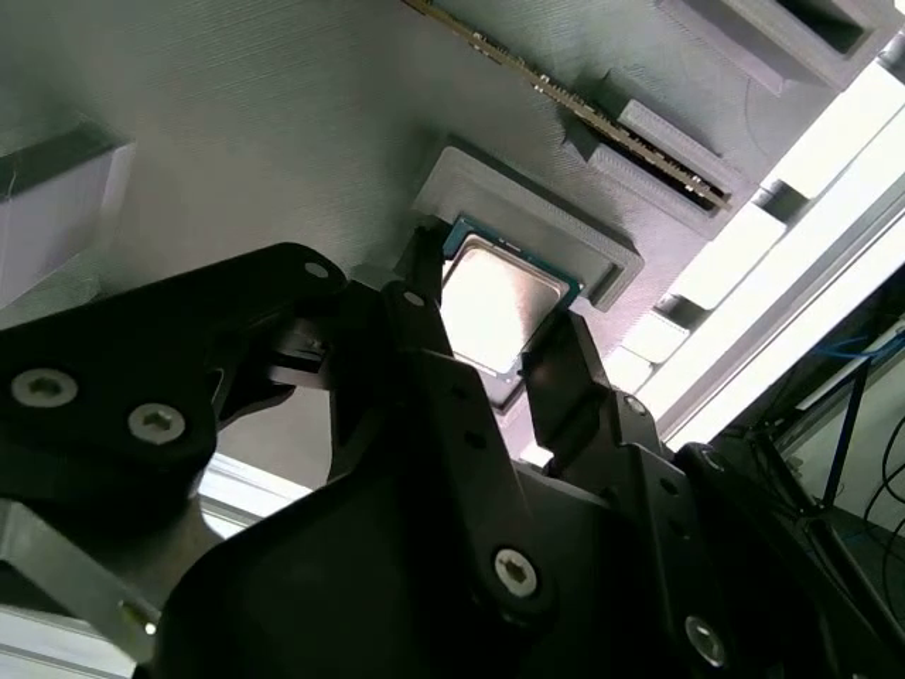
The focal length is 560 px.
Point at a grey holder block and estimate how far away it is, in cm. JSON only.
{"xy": [463, 184], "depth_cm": 13.3}
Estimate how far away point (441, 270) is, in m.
0.14
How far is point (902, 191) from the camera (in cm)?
15.1
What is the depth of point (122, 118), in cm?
13.6
